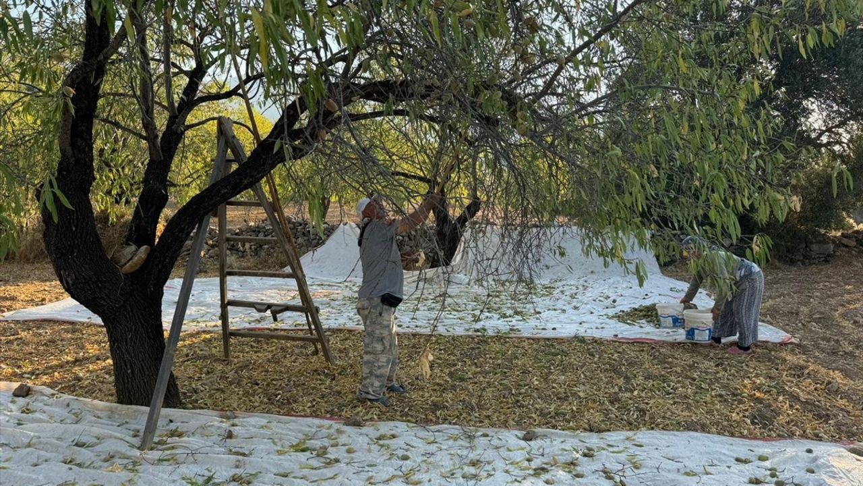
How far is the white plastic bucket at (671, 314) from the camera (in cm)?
579.3
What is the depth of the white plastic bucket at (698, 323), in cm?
523.8
